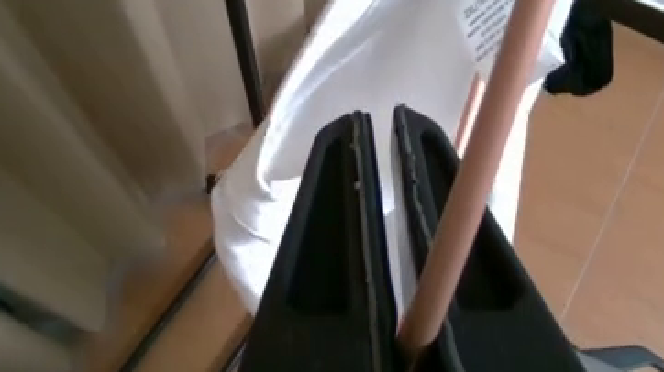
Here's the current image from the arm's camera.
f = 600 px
From the viewpoint of this photo, the point at (648,200) is 1360 mm away.
The distance from the camera to the point at (109,250) is 1170 mm.
Looking at the point at (611,65) and the point at (639,242), the one further back is the point at (639,242).
In camera coordinates, the point at (221,76) has a depth of 1175 mm.
